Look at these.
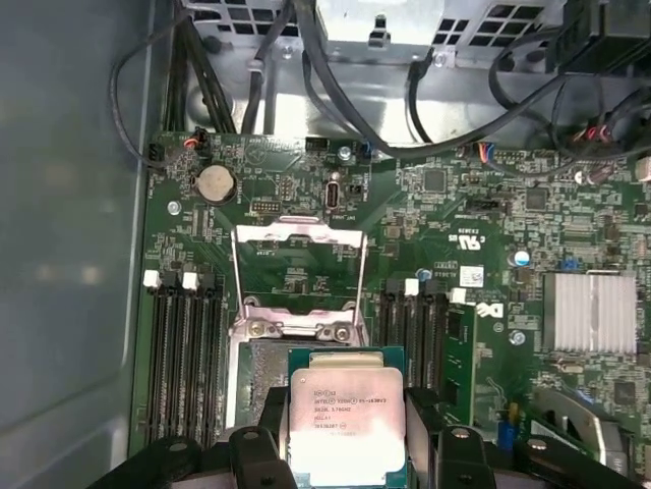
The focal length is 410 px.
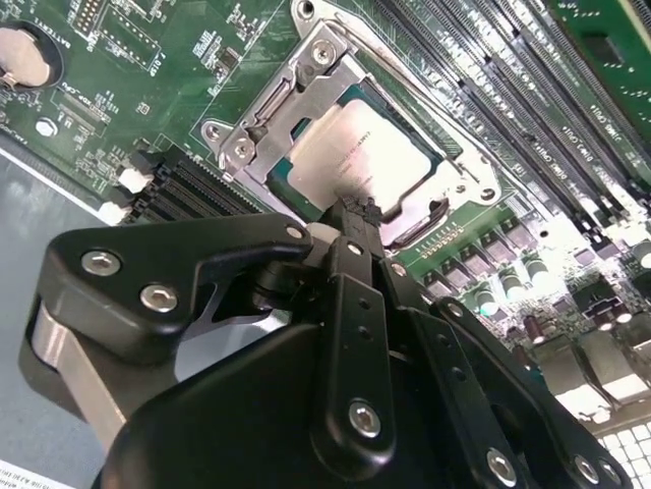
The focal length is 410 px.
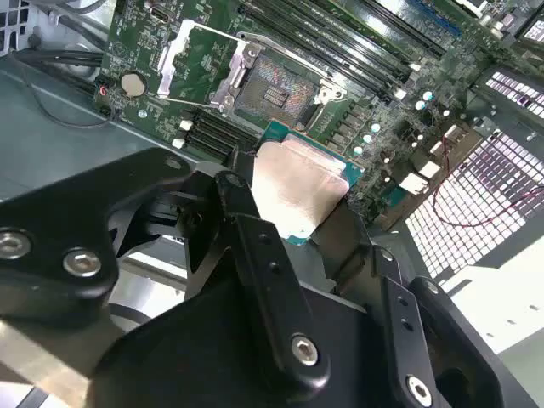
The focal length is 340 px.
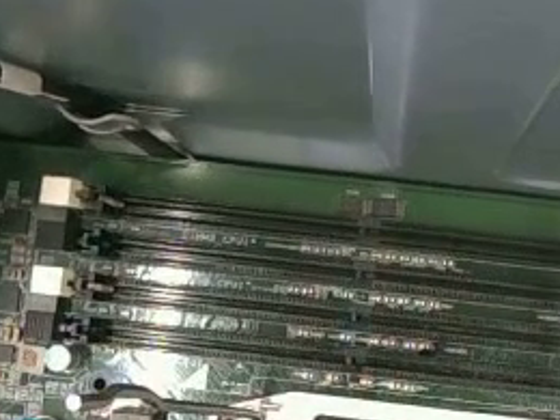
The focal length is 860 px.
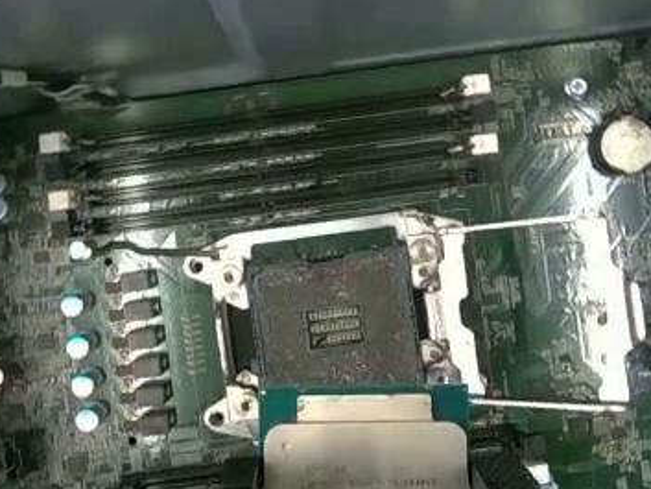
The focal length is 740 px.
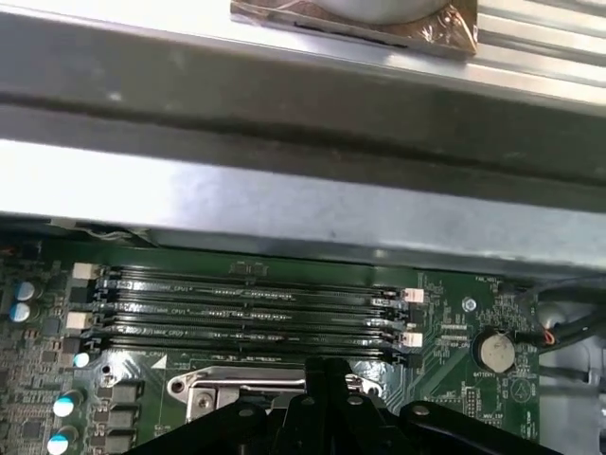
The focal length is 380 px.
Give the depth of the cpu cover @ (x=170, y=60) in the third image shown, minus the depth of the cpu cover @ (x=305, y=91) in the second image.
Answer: 10.3cm
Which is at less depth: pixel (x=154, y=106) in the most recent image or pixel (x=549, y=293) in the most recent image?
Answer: pixel (x=154, y=106) in the most recent image
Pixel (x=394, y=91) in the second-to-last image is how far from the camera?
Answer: 26.3cm
